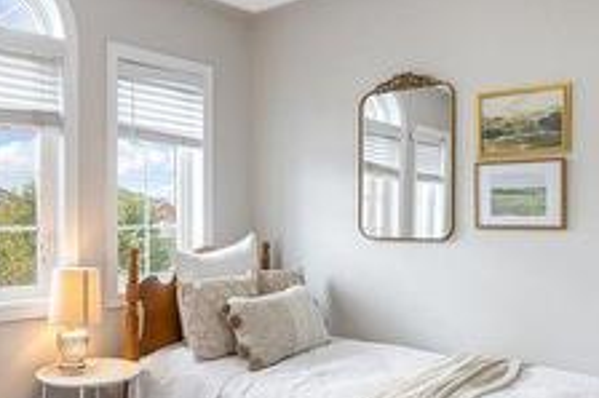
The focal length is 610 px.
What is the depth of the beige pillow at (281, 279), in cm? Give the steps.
Edges: (257, 282), (304, 279)
Physical size ≈ 25.7 cm
Size in pixels = √((304 − 257)² + (282 − 279)²) = 47 px
Depth = focal length × physical size / size in pixels = 610 × 25.7 / 47 = 333.6 cm
